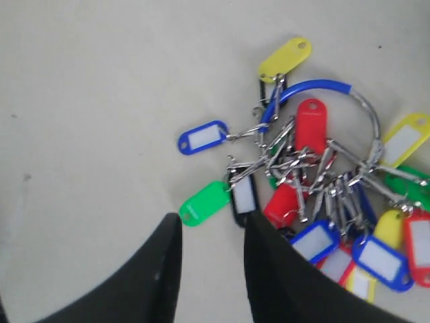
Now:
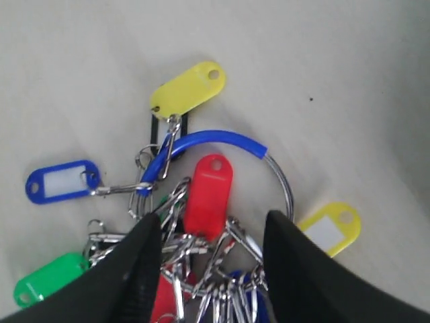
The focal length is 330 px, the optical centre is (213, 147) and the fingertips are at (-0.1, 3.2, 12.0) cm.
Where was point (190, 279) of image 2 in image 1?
[306, 182]
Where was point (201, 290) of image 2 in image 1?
[315, 188]
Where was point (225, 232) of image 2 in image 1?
[327, 148]
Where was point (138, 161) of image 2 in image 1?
[254, 113]
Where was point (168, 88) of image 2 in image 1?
[269, 60]
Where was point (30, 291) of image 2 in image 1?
[189, 211]
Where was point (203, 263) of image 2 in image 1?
[314, 171]
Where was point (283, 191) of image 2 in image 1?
[368, 114]
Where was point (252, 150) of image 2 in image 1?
[339, 89]
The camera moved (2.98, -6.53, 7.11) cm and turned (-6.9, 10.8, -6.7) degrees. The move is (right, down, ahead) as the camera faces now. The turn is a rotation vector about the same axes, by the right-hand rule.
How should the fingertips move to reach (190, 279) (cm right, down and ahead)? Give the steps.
Same point in image 1: (306, 182)
Lens distortion: small
Without the rotation = (306, 182) rotated by (6.9, -10.8, 6.7) degrees = (239, 148)
Shift in y = 148 - 279 = -131 px
Pixels from centre = 148 - 147 = 1 px
Depth = (focal length × move down - pixels from centre × move ahead) / shift = (330 × (-6.53) - 1 × 7.11) / (-131) = (-2154.9 - 7.11) / (-131) = -2162.01 / (-131) = 16.5 cm
Right of the camera = (x - centre x) × depth / focal length = (190 - 213) × 16.5 / 330 = -1.1 cm
Down from the camera = (y - centre y) × depth / focal length = (279 - 147) × 16.5 / 330 = 6.6 cm
Offset = (right, down, depth) - fingertips = (-1.1, 6.6, 16.5) - (-0.1, 3.2, 12.0) = (-1.0, 3.4, 4.5) cm
Would the fingertips close on that exact spot? no
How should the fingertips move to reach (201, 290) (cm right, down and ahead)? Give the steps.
Same point in image 1: (315, 188)
Lens distortion: small
Without the rotation = (315, 188) rotated by (6.9, -10.8, 6.7) degrees = (246, 155)
Shift in y = 155 - 290 = -135 px
Pixels from centre = 155 - 147 = 8 px
Depth = (focal length × move down - pixels from centre × move ahead) / shift = (330 × (-6.53) - 8 × 7.11) / (-135) = (-2154.9 - 56.88) / (-135) = -2211.78 / (-135) = 16.4 cm
Right of the camera = (x - centre x) × depth / focal length = (201 - 213) × 16.4 / 330 = -0.6 cm
Down from the camera = (y - centre y) × depth / focal length = (290 - 147) × 16.4 / 330 = 7.1 cm
Offset = (right, down, depth) - fingertips = (-0.6, 7.1, 16.4) - (-0.1, 3.2, 12.0) = (-0.5, 3.9, 4.4) cm
Would the fingertips close on that exact spot? no
